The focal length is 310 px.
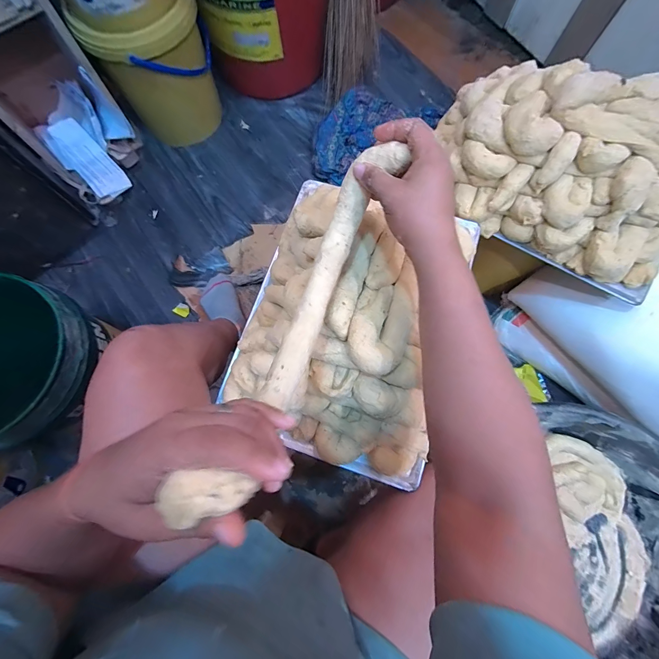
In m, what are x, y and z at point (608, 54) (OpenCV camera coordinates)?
(0.774, -0.762, 0.868)

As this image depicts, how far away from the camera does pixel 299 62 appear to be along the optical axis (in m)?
0.925

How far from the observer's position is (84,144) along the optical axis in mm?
853

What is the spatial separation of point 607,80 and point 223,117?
96.3cm

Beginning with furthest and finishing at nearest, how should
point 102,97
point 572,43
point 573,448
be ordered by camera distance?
point 572,43
point 102,97
point 573,448

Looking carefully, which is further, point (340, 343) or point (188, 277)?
point (188, 277)

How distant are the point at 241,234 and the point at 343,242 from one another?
2.204 feet

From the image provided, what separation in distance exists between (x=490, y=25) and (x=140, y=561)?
1.648 m

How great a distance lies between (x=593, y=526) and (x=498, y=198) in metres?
0.731

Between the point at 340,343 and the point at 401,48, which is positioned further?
the point at 401,48

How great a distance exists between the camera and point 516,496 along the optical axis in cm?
23.6

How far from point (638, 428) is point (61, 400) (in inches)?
41.76

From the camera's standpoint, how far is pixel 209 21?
31.32 inches

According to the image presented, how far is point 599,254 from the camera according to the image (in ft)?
1.640

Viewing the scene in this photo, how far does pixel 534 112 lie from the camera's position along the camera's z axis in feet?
1.501

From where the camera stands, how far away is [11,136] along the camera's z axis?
715 millimetres

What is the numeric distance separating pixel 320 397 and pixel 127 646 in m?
0.277

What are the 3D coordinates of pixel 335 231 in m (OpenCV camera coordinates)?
(0.007, -0.105, 0.335)

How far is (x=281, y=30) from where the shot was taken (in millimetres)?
814

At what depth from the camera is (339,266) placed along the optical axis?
1.119 ft

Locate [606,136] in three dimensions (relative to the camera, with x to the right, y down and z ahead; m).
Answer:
(0.411, -0.286, 0.465)

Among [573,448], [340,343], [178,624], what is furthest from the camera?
[573,448]

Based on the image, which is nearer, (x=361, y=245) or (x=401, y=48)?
(x=361, y=245)
